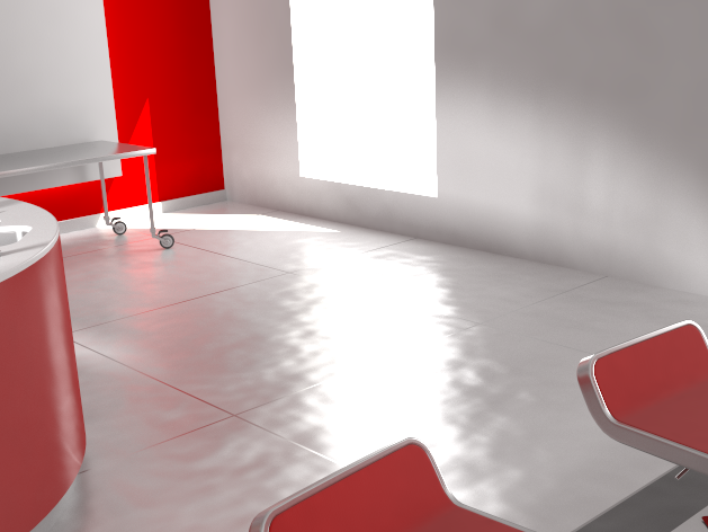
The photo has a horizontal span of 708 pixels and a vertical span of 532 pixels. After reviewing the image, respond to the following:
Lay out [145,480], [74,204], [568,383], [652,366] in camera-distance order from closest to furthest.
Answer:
[652,366] < [145,480] < [568,383] < [74,204]

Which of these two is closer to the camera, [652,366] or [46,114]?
[652,366]

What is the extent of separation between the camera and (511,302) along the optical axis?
5259mm

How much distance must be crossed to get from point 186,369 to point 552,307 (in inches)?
75.4

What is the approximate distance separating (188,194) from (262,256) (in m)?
1.86

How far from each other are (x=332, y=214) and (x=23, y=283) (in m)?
4.51

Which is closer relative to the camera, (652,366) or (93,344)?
(652,366)

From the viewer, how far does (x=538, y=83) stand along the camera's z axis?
18.8 ft

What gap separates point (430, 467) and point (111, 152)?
514cm

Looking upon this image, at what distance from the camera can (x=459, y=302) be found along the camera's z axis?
5299 mm

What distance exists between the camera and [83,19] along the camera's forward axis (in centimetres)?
690

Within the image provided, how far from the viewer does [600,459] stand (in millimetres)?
3473

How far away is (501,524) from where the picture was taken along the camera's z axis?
5.39 ft

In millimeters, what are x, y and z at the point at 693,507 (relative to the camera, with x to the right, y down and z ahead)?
(1068, 759, 3123)

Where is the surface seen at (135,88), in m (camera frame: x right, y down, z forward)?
(-1.65, -1.34, 7.59)

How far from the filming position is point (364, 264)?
614cm

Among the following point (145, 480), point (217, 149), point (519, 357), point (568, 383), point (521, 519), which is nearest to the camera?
point (521, 519)

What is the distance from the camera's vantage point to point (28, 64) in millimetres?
6686

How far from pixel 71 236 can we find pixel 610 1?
161 inches

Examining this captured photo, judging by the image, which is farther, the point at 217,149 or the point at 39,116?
the point at 217,149

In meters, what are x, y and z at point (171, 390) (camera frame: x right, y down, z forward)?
(-0.78, 0.53, 4.27)

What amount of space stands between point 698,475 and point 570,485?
44cm

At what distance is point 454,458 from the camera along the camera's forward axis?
3528 mm
